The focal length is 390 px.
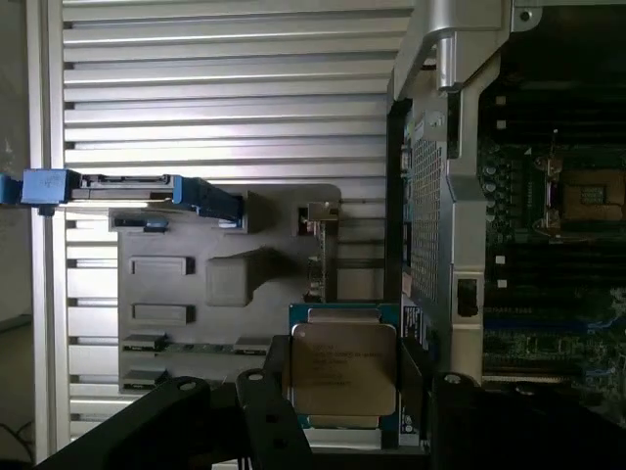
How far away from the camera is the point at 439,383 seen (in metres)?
0.102

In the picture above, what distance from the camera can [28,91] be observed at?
1.296 ft

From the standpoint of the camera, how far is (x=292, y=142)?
0.373 meters

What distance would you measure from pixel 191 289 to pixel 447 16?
1.003 feet

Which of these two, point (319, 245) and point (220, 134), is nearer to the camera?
point (319, 245)

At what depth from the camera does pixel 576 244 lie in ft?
1.111

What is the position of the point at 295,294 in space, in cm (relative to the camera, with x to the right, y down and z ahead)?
(-1.5, 5.2, 36.6)

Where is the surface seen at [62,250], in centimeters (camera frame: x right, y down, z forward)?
(-25.7, 1.1, 39.2)

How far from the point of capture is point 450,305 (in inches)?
7.86

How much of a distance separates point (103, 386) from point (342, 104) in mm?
372

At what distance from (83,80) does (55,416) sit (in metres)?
0.349

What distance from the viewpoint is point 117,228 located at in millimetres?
341

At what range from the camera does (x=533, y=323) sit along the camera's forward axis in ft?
1.131

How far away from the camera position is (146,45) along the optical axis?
380 millimetres

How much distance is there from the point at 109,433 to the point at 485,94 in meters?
0.363

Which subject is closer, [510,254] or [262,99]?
[510,254]

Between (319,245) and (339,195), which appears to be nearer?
(319,245)
